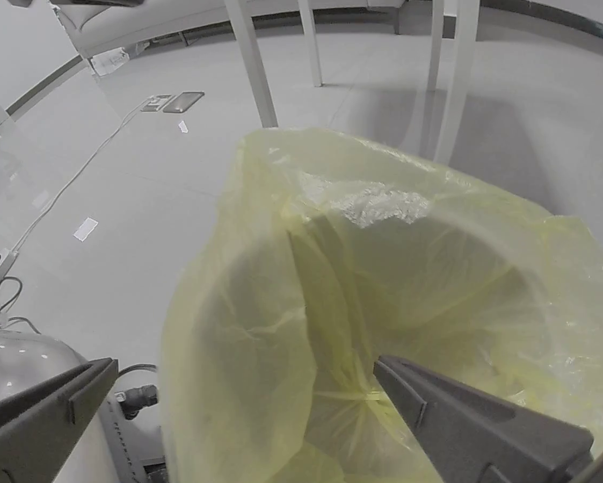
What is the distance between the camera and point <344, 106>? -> Roughly 70.8 cm
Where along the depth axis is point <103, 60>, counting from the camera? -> Roughly 179.4 cm
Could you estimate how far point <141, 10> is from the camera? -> Roughly 115.4 cm
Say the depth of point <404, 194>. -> Roughly 15.1 cm
